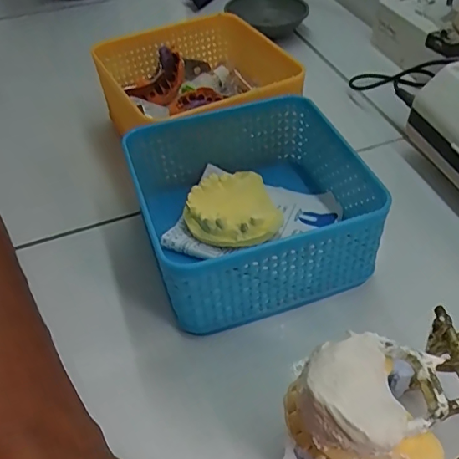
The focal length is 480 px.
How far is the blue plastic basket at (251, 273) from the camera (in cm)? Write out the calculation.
Edges: (156, 263), (389, 191)
Actual span ≈ 15.6 cm
Apparent span = √((389 − 156)² + (263 − 191)²) = 244 px
Depth = focal length × actual span ÷ apparent span = 480 × 15.6 ÷ 244 = 30.7 cm
